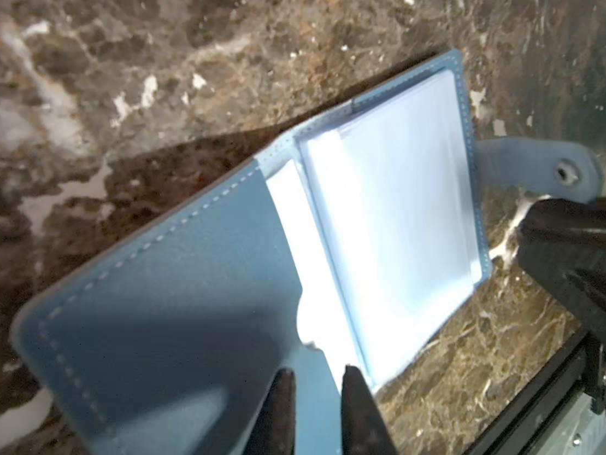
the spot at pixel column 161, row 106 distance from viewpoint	9.1 cm.
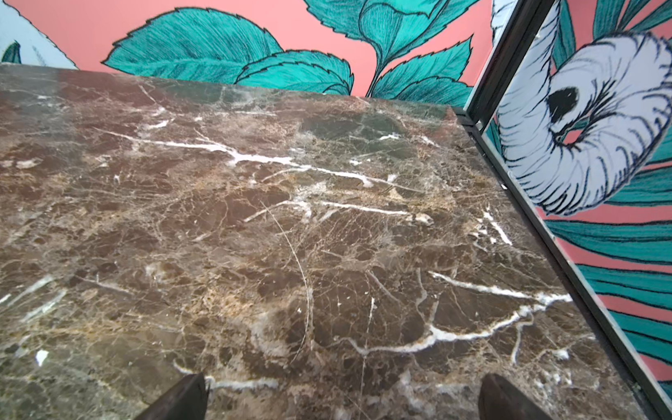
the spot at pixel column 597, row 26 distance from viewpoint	29.7 cm.
